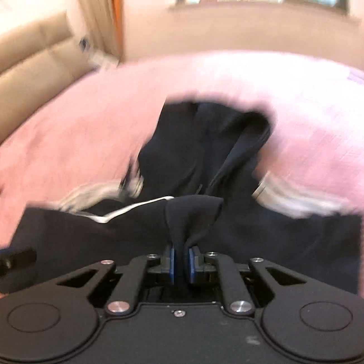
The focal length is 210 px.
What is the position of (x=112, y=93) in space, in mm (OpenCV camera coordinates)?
(-318, -409, 859)

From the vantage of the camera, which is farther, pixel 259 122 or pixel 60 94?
pixel 60 94

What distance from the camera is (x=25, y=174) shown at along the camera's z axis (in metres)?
0.547

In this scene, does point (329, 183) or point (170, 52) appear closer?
point (329, 183)

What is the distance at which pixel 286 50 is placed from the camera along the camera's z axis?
132.7cm

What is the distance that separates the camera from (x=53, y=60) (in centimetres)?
103.3

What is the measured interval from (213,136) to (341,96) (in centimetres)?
63.5

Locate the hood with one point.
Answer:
[206, 146]

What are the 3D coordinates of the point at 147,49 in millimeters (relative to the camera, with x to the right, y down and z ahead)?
(-316, -1253, 1667)

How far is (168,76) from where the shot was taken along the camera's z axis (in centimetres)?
87.0

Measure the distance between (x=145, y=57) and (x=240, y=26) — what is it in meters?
0.921

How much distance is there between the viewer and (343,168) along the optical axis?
33.6 centimetres

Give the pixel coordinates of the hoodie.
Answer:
[192, 215]

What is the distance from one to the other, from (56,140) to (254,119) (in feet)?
2.170

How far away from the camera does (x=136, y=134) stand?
0.541 m

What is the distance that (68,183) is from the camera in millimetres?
455

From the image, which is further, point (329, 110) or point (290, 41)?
point (290, 41)

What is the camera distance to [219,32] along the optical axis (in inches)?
55.46

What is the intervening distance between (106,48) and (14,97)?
3.831 feet
